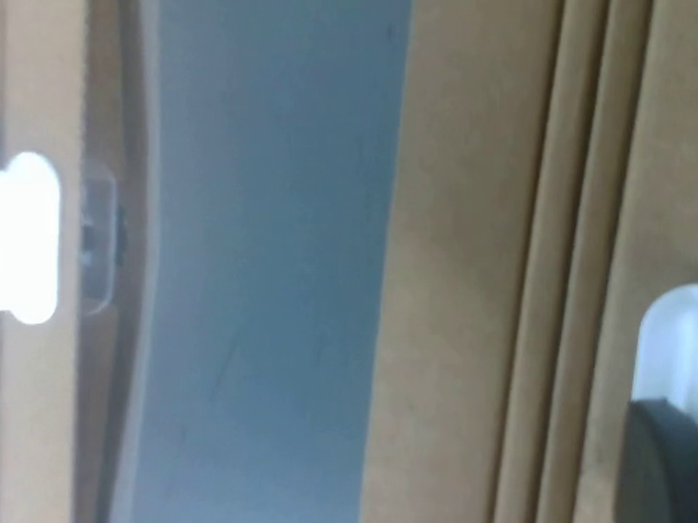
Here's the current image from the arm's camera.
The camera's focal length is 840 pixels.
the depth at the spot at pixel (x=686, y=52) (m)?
0.110 metres
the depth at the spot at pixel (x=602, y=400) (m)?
0.119 metres
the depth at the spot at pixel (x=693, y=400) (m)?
0.114 metres
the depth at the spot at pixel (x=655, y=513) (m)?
0.092 metres
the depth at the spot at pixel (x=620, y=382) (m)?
0.118 metres
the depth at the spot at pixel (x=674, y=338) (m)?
0.114 metres
